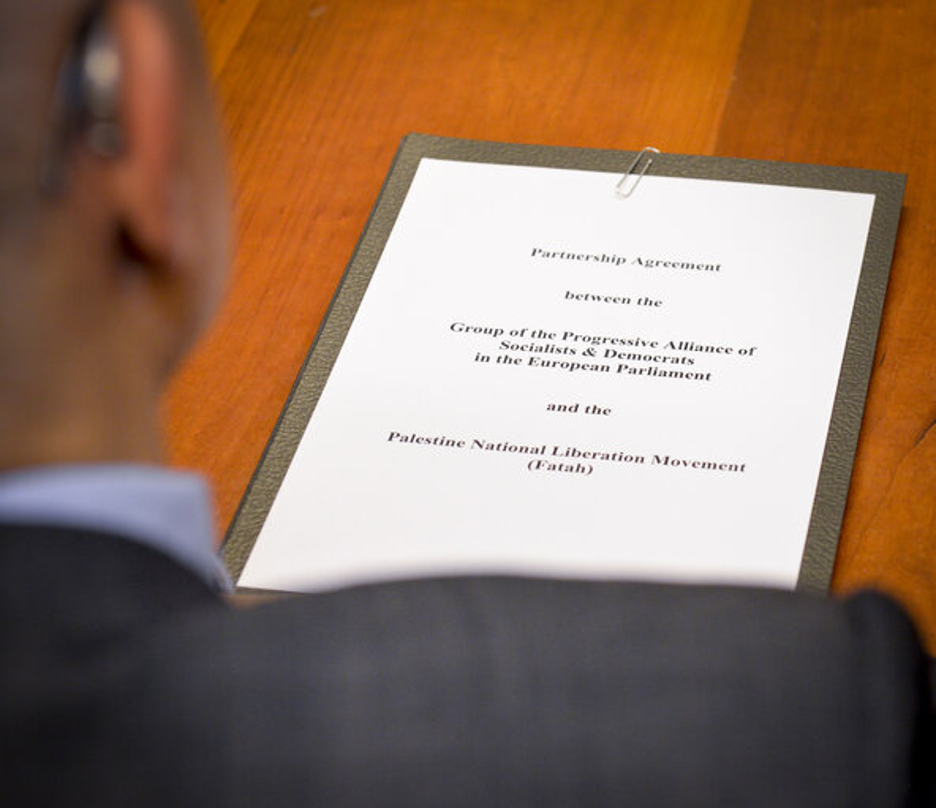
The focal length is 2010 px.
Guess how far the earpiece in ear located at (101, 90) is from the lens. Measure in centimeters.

55.9 cm.

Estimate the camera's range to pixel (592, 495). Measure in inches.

31.1 in.

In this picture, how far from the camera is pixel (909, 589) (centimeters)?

75.9 cm.

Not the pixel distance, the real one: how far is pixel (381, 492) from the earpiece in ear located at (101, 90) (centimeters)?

28.3 cm.

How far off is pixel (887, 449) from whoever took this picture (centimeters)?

80.1 cm.

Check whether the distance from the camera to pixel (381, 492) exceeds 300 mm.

Yes.

